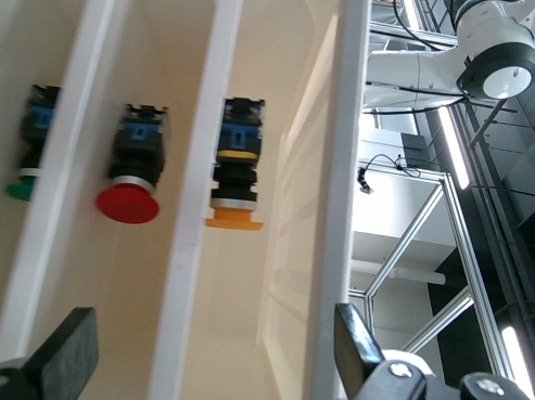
(1) How far does the TCP still need to travel forward to reach the level of the orange-capped button at (238,169)? A rough figure will do. Write numbers in words.
Solution: nine centimetres
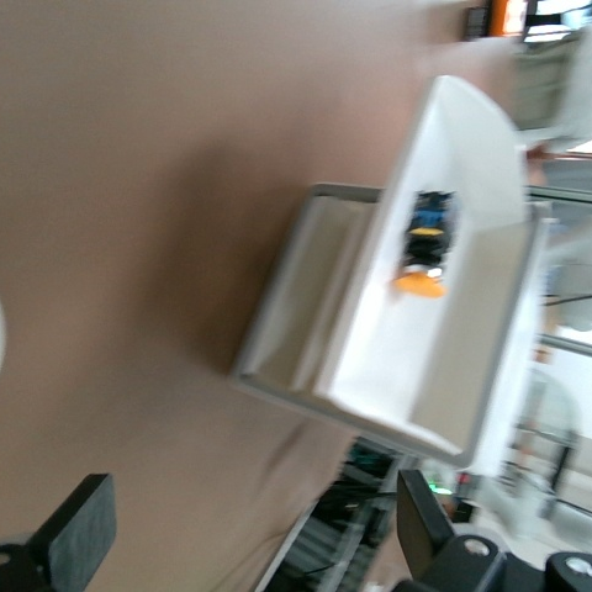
(2) How far does the TCP still need to travel forward to reach the level of the button at (427,241)? A rough figure will do. Write numbers in words.
Solution: twenty-three centimetres
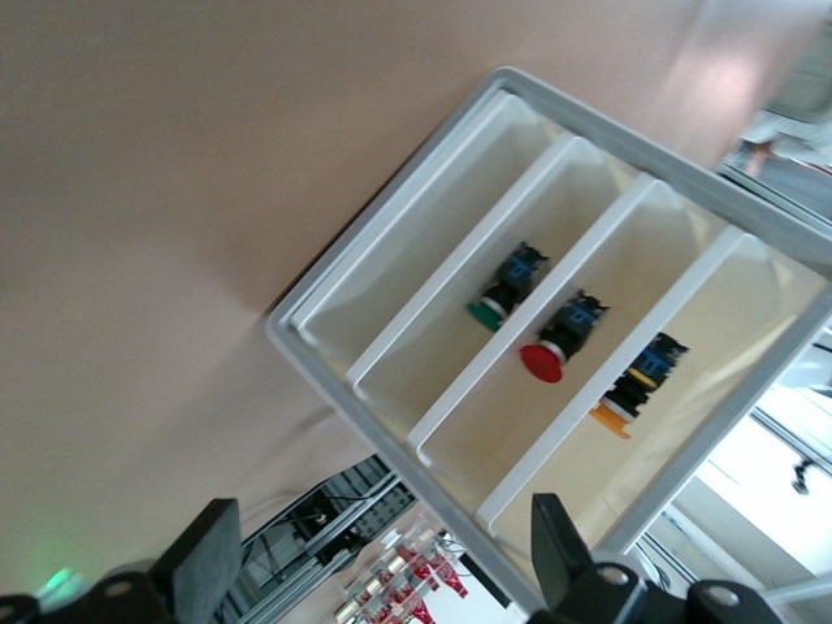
(3) How far does the TCP still need to travel forward to reach the level of the green-capped button at (501,291)? A rough figure will do. Write numbers in words.
Solution: twenty-seven centimetres
